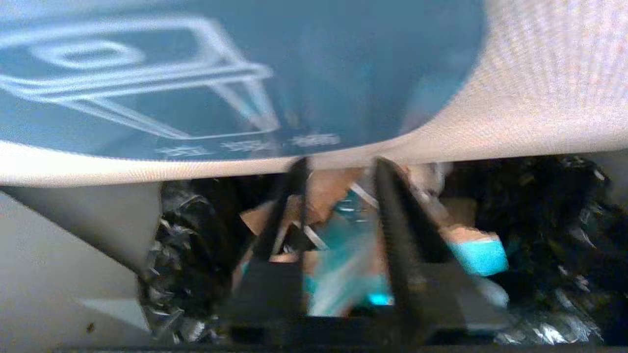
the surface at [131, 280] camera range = 29.6 centimetres
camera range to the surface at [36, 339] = 21.7 centimetres
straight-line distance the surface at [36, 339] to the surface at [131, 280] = 8.3 centimetres
